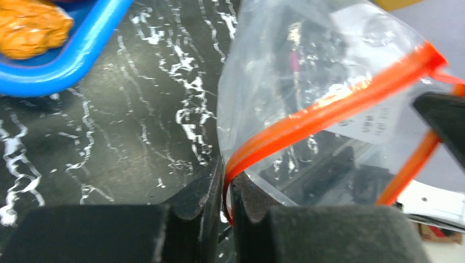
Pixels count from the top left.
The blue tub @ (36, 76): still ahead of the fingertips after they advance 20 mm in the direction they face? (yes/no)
Yes
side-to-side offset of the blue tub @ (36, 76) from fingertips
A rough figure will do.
Left 119 mm
